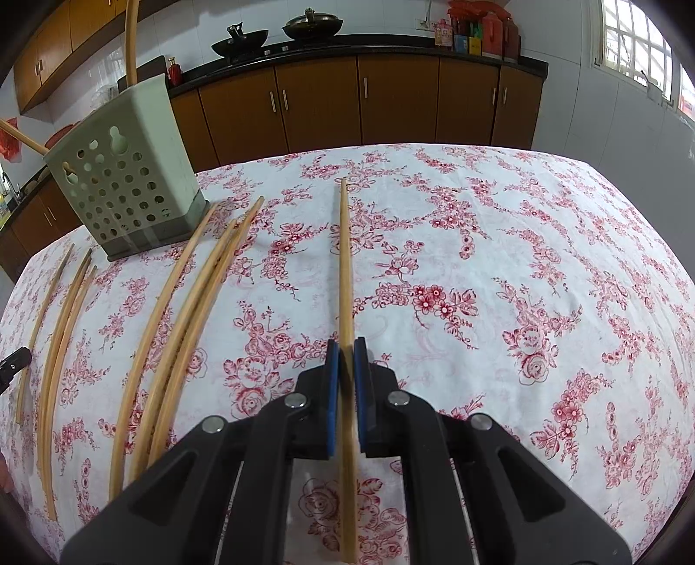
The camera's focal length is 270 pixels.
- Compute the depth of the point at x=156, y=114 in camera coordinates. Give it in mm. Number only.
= 129
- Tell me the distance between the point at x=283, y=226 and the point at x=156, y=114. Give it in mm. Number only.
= 141
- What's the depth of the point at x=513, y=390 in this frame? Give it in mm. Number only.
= 107
